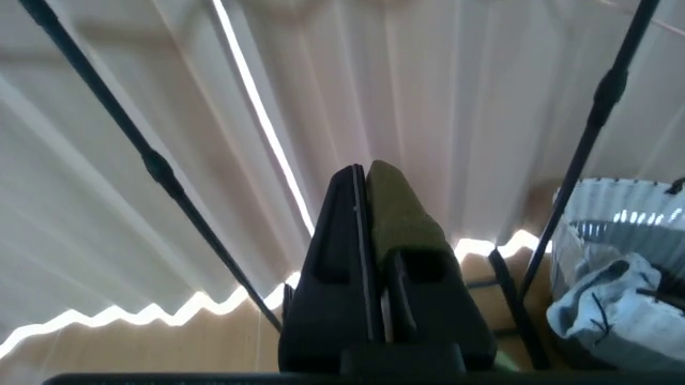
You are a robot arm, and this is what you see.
Input: camera to the spot at (299, 309) distance pls
(Unit: cm)
Output: 7.3cm from the camera.
Input: Which is closer to where the photo was taken from, the spot at (71, 348) or the spot at (617, 313)?
Output: The spot at (617, 313), it seems.
Input: Tell me the distance from the camera to the spot at (524, 55). (Unit: cm)
Output: Its depth is about 69.9cm.
Input: Which one is less deep in the scene, the spot at (247, 297) or the spot at (353, 65)?
Output: The spot at (353, 65) is nearer the lens.
Input: Estimate the distance between the camera and the spot at (287, 184). (Unit: cm)
Output: Its depth is about 86.8cm.
Input: What is the distance between the spot at (617, 313) and the spot at (71, 348), measured point to point, in cm?
Output: roughly 167.9cm
Input: how far the spot at (247, 297) from the spot at (353, 65)
(Unit: cm)
Output: approx 97.4cm
